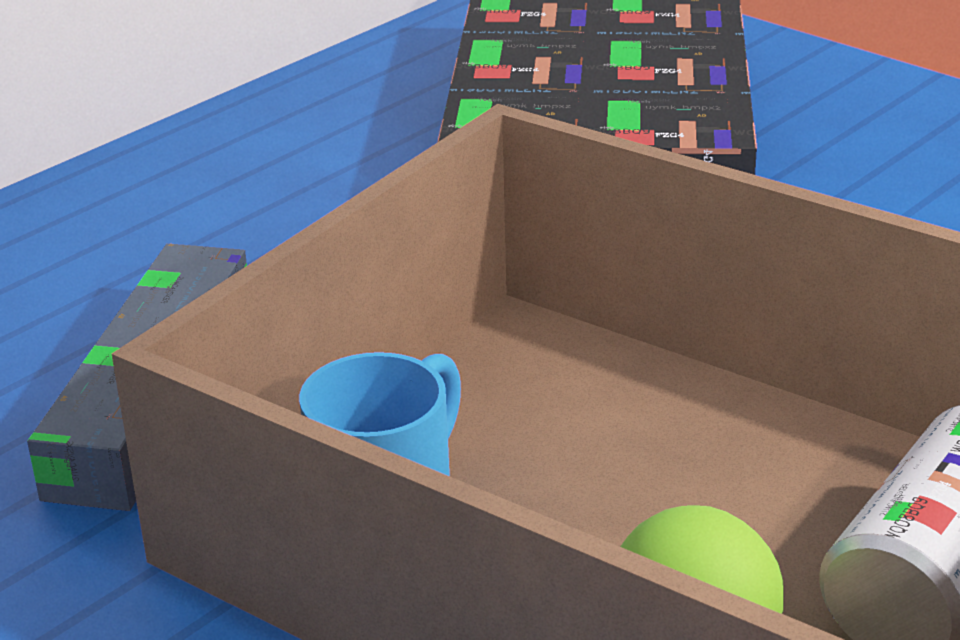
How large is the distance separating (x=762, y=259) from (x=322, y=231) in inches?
9.01

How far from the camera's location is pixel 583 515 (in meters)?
0.85

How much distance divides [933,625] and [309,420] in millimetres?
275

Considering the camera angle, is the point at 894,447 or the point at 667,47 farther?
the point at 667,47

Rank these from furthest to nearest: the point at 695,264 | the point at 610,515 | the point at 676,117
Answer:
the point at 676,117 > the point at 695,264 > the point at 610,515

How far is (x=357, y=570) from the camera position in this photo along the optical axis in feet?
2.41

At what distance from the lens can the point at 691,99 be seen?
1119mm

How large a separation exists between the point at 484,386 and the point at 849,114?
1.368 feet

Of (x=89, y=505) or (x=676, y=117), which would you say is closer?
(x=89, y=505)

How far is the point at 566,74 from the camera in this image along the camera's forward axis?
45.53 inches

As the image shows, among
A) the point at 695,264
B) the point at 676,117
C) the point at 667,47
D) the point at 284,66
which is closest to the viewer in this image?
the point at 695,264

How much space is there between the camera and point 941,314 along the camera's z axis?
85.4 centimetres

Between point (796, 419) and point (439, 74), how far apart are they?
0.49 metres

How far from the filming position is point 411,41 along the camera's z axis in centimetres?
134.9

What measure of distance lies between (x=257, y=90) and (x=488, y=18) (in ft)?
0.59

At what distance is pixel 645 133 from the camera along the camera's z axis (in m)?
1.08

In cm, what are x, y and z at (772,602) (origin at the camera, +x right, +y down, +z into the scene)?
(12.1, 11.7, 72.2)

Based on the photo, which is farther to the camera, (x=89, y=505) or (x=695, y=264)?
(x=695, y=264)

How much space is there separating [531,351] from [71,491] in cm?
26.4

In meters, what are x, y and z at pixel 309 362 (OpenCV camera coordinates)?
(-0.086, 0.021, 0.879)

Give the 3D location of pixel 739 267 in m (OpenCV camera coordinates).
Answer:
(0.136, -0.028, 0.914)

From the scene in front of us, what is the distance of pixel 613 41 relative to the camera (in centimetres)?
120.0

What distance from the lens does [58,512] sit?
0.87 meters
